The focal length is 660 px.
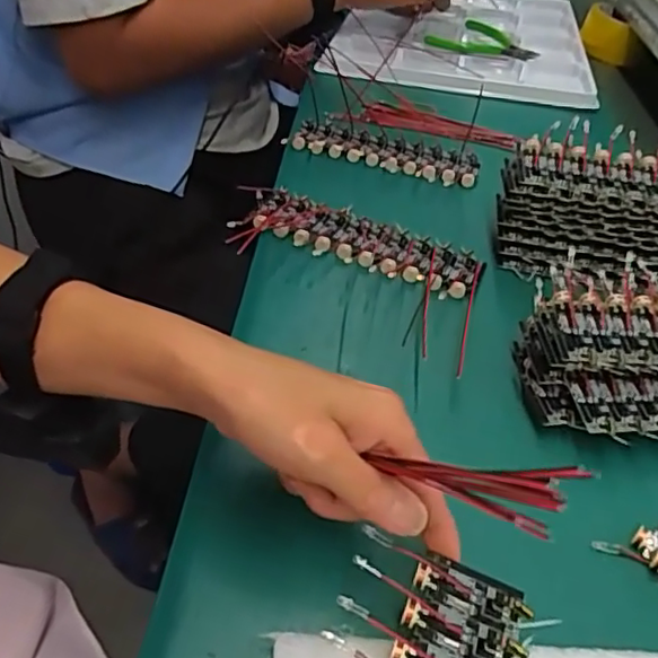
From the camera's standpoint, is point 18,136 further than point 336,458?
Yes

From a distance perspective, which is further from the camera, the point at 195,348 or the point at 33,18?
the point at 33,18

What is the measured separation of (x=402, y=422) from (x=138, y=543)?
0.891 m

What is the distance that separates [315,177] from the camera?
542 mm

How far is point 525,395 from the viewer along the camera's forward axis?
1.198 ft

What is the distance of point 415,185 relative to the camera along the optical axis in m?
0.520

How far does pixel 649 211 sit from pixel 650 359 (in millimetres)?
122

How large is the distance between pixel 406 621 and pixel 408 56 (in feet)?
2.035

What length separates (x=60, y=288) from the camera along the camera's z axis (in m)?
0.310

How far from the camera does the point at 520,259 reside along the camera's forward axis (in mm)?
451

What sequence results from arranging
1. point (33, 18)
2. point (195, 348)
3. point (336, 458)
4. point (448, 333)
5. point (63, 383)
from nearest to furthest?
point (336, 458)
point (195, 348)
point (63, 383)
point (448, 333)
point (33, 18)

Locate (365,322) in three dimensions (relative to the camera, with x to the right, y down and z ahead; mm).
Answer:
(24, -5, 435)

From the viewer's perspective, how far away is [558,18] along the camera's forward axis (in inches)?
34.70

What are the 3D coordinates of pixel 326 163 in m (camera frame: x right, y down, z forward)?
(-0.002, -0.138, 0.543)

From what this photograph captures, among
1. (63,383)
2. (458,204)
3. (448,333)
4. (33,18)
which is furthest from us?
(33,18)

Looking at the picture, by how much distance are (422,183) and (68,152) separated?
1.417 ft

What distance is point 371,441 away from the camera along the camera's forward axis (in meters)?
0.261

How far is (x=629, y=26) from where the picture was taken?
2.503 feet

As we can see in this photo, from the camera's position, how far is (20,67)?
722mm

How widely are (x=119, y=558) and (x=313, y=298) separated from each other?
0.778 meters

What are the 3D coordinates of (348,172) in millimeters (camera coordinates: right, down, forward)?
(16, -129, 537)

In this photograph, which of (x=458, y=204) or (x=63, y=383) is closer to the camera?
(x=63, y=383)

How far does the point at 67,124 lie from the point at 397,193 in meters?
0.425
